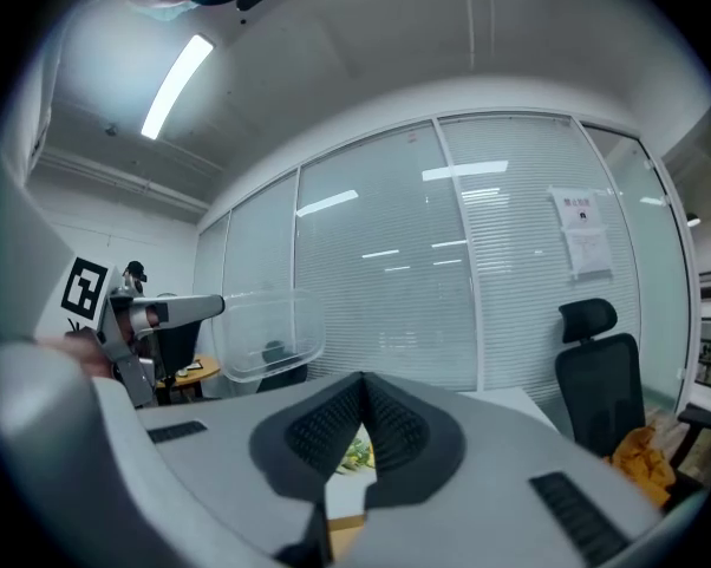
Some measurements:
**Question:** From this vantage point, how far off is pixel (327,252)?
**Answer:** Pixel (327,252) sits about 43.6 inches away.

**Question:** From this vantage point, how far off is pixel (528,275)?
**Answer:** Pixel (528,275) sits about 24.5 inches away.

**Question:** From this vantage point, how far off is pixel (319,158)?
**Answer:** Pixel (319,158) sits about 49.7 inches away.

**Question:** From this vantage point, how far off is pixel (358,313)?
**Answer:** Pixel (358,313) sits about 38.3 inches away.

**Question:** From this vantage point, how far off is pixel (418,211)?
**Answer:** Pixel (418,211) sits about 34.9 inches away.

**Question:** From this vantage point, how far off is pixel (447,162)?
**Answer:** Pixel (447,162) sits about 32.9 inches away.

